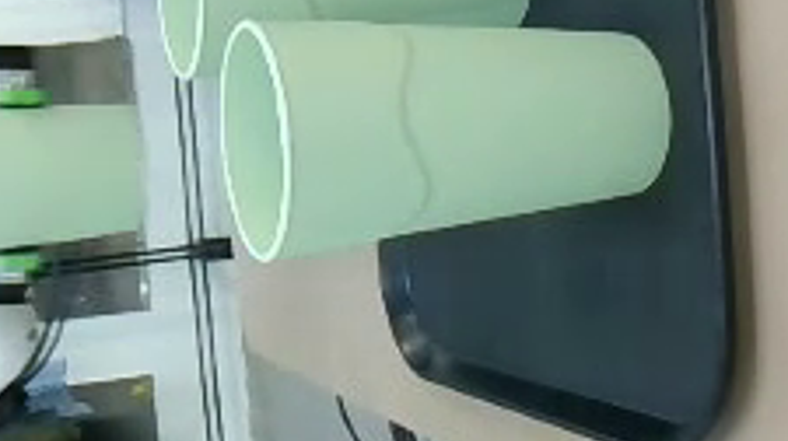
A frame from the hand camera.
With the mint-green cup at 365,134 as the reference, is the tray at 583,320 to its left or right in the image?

right

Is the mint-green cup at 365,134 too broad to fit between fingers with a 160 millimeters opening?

nope

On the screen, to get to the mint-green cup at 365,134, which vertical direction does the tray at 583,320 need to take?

up

